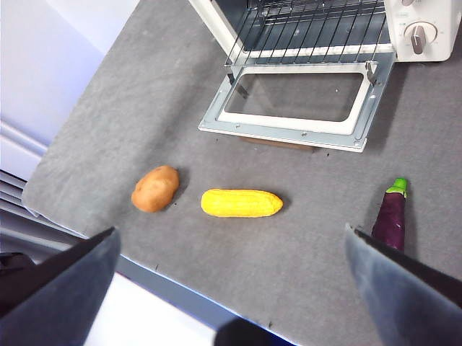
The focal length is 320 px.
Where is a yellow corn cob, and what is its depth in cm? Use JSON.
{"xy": [221, 203], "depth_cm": 48.5}
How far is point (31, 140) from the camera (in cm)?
145.2
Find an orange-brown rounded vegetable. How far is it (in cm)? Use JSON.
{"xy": [153, 192], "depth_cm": 55.4}
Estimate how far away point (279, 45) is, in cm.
58.5
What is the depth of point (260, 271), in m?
0.45
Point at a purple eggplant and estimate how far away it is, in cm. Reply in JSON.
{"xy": [388, 227], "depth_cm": 36.6}
